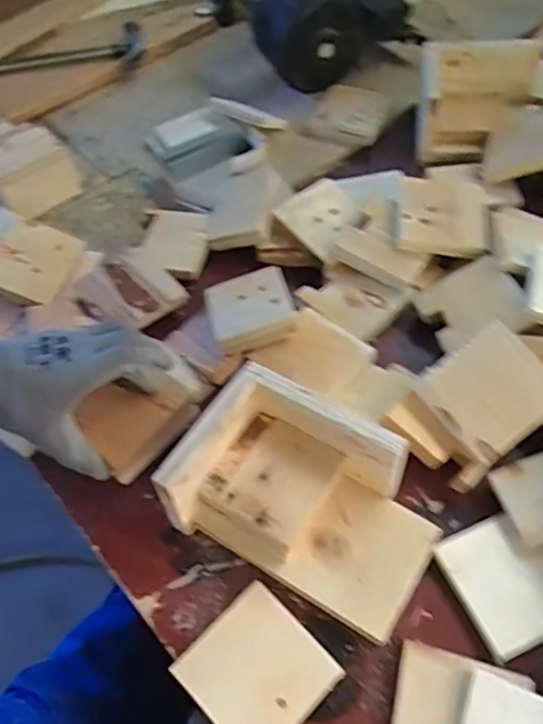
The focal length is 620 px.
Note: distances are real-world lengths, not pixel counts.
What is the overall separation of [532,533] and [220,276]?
37.2cm

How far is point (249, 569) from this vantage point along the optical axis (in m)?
0.49

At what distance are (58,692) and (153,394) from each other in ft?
0.91

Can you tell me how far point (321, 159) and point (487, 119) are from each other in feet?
0.69

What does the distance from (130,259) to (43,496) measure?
60.2 cm

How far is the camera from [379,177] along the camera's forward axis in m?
0.70

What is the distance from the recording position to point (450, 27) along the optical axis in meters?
1.00

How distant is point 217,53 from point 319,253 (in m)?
0.43

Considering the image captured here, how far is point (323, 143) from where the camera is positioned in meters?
0.77

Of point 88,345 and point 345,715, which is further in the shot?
point 88,345

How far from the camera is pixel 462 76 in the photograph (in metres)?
0.77

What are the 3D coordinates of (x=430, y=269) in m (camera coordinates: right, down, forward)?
(0.163, -0.095, 0.638)

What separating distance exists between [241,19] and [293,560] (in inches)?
28.24

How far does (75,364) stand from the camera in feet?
1.54

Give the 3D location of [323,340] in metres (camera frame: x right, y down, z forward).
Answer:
(0.049, -0.020, 0.574)

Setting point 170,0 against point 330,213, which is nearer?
point 330,213

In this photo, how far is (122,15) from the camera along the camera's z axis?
884mm

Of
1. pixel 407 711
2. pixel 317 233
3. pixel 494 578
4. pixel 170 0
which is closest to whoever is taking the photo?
pixel 407 711

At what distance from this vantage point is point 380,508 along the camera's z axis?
0.50 m

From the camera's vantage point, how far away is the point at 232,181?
0.75 m

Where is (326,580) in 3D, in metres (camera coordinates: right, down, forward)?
(0.043, 0.170, 0.475)

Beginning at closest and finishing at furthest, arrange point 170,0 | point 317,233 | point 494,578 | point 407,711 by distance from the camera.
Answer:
point 407,711 → point 494,578 → point 317,233 → point 170,0

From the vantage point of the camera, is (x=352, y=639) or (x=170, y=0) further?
(x=170, y=0)
